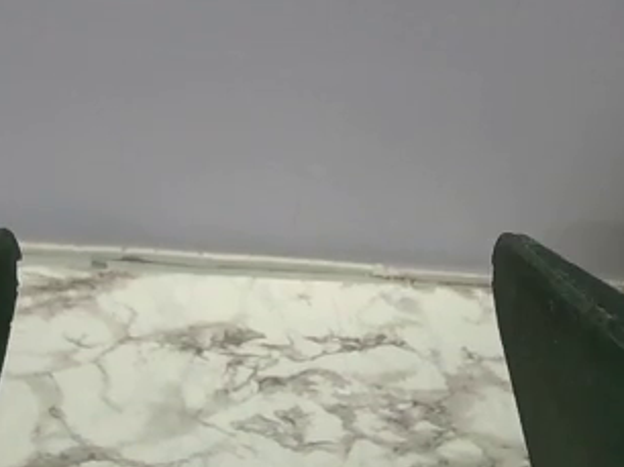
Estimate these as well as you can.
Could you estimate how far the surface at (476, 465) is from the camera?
74.6 centimetres

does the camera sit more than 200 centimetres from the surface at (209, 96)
no

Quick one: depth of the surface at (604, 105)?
77.1 centimetres

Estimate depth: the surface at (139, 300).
77.3 centimetres

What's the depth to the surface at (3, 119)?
68.1 centimetres

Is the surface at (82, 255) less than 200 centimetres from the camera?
yes

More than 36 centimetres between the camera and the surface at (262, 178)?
yes

